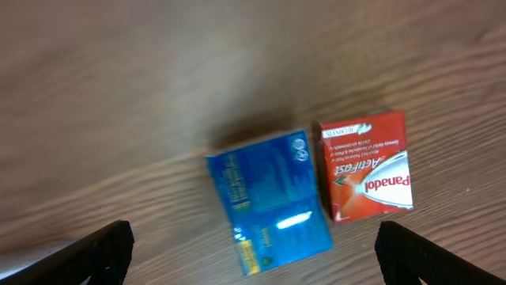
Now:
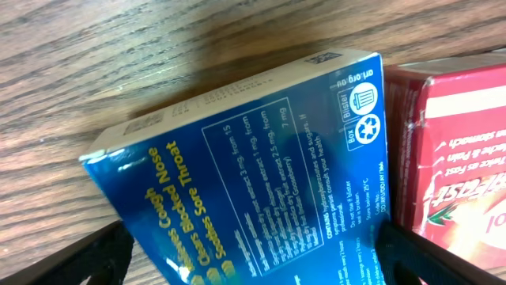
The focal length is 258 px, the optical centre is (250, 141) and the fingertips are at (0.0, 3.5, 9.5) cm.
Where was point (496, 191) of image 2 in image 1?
[362, 169]
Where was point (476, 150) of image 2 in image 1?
[345, 150]
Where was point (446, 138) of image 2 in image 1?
[332, 146]
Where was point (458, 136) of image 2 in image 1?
[336, 145]
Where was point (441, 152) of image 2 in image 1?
[331, 151]
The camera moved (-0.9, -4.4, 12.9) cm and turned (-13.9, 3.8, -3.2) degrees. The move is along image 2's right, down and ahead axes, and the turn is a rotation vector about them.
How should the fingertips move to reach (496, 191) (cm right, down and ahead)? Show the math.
In image 1: (362, 169)
Lens distortion: small
Corrected for the turn = (362, 169) rotated by (13.9, -3.8, 3.2) degrees = (342, 112)
Shift in x = 342 - 496 = -154 px
Pixels from centre = 342 - 250 = 92 px
Depth = (focal length × move right - pixels from centre × move ahead) / shift = (258 × (-0.9) - 92 × 12.9) / (-154) = (-232.2 - 1186.8) / (-154) = -1419 / (-154) = 9.2 cm
Right of the camera = (x - centre x) × depth / focal length = (496 - 250) × 9.2 / 258 = 8.8 cm
Down from the camera = (y - centre y) × depth / focal length = (191 - 141) × 9.2 / 258 = 1.8 cm
Offset = (right, down, depth) - fingertips = (8.8, 1.8, 9.2) - (0.0, 3.5, 9.5) = (8.8, -1.7, -0.3) cm
Would the fingertips close on that exact spot? no
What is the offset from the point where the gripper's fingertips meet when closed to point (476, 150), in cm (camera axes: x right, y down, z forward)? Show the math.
In image 1: (345, 150)
Lens distortion: small
Corrected for the turn = (345, 150) rotated by (13.9, -3.8, 3.2) degrees = (329, 92)
Shift in x = 329 - 476 = -147 px
Pixels from centre = 329 - 250 = 79 px
Depth = (focal length × move right - pixels from centre × move ahead) / shift = (258 × (-0.9) - 79 × 12.9) / (-147) = (-232.2 - 1019.1) / (-147) = -1251.3 / (-147) = 8.5 cm
Right of the camera ≈ 7.6 cm
Down from the camera ≈ 0.3 cm
Offset = (right, down, depth) - fingertips = (7.6, 0.3, 8.5) - (0.0, 3.5, 9.5) = (7.6, -3.2, -1.0) cm
Would the fingertips close on that exact spot? no
